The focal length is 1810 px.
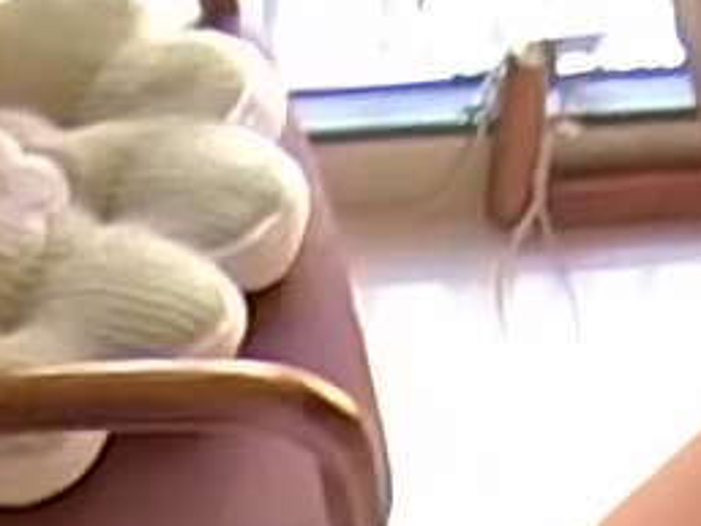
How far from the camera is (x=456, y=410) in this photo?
1.927 meters

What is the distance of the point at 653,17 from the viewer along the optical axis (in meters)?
1.695

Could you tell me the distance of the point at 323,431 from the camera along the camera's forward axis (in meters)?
0.990

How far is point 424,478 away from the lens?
198.7 centimetres

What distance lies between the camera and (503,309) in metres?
1.829

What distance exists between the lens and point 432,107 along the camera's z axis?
1.652 metres

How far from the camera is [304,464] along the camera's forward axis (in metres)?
1.096

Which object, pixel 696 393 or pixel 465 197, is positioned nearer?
pixel 465 197

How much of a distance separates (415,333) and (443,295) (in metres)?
0.059

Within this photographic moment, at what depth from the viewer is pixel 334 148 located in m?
1.684

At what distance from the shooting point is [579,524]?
2.058 meters

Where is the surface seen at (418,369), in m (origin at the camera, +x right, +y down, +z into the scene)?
(0.071, 0.111, 1.881)

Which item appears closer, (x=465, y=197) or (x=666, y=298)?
(x=465, y=197)

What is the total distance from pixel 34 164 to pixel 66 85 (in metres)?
0.112

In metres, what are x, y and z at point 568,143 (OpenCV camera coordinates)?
(0.200, -0.110, 1.657)

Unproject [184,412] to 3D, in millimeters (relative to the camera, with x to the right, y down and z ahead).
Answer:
(-87, 79, 949)

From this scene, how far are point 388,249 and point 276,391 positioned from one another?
797 mm

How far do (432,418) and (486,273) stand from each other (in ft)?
0.710

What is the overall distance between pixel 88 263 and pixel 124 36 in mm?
203

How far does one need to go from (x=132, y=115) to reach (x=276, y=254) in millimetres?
146
